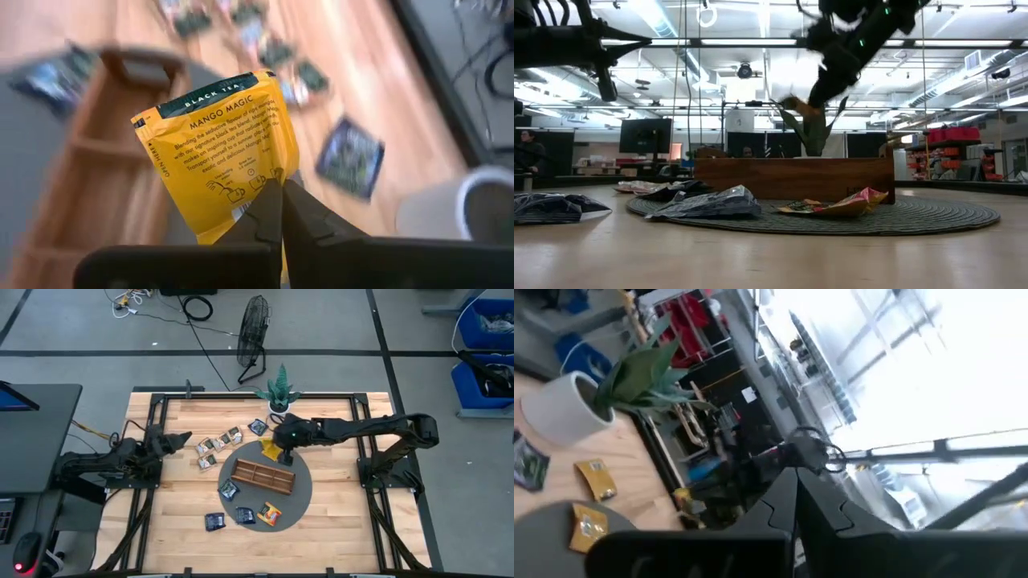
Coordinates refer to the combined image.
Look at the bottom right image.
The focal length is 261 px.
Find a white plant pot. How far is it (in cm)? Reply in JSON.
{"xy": [562, 409], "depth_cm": 36.0}
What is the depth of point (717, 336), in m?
5.037
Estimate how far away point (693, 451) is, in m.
4.126
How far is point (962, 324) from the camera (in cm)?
247.7
